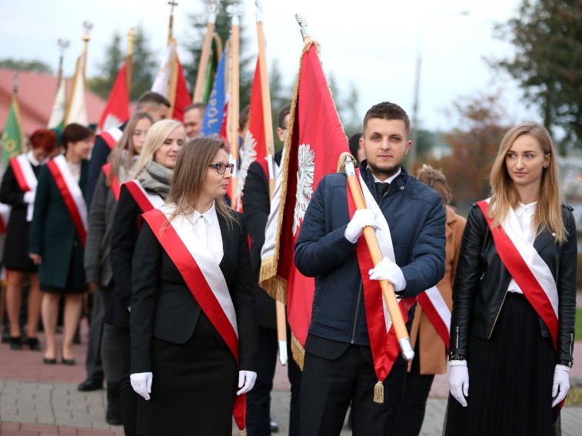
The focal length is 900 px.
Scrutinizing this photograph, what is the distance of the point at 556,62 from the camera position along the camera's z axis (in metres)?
25.0

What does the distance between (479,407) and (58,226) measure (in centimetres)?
513

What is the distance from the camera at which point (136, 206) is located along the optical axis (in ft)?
18.2

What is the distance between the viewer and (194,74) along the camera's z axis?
43.2m

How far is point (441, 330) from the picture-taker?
18.9 ft

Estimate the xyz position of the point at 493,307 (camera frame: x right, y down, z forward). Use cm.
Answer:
(101, 45, 448)

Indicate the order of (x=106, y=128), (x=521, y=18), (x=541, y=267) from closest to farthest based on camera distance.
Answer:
1. (x=541, y=267)
2. (x=106, y=128)
3. (x=521, y=18)

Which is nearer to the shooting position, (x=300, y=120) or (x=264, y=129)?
(x=300, y=120)

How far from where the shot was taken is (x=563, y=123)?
27.2 meters

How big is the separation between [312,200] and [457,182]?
117 feet

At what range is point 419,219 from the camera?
13.7ft

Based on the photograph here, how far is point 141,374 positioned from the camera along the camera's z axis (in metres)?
4.33

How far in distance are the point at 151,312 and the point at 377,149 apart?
1.35 meters

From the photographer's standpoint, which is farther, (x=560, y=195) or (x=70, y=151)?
(x=70, y=151)

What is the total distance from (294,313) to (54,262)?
4.13 metres

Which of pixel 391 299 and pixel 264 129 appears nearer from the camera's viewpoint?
pixel 391 299

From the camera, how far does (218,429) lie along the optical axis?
14.6 feet

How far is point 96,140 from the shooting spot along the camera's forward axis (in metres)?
7.93

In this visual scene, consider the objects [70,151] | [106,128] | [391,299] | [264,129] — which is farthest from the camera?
[106,128]

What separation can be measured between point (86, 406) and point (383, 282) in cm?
408

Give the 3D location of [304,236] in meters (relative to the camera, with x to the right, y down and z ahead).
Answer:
(0.06, 0.09, 4.23)

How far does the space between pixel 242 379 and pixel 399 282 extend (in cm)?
112

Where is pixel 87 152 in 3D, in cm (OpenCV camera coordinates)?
(-192, -62, 855)
